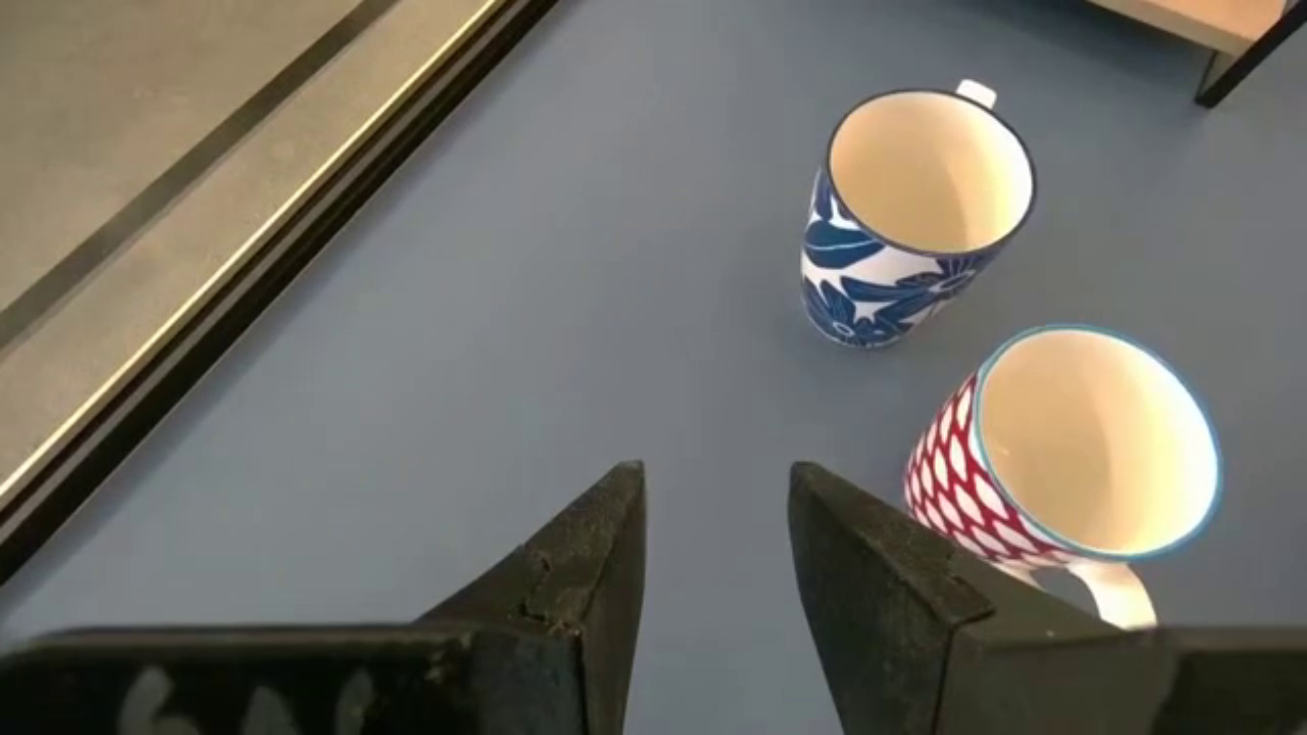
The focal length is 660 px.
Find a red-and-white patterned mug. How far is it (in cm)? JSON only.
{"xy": [1065, 472], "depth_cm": 28.4}
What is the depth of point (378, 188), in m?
0.389
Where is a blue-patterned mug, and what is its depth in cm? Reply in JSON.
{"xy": [924, 192], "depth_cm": 29.6}
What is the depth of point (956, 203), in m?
0.291
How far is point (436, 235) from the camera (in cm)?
37.6
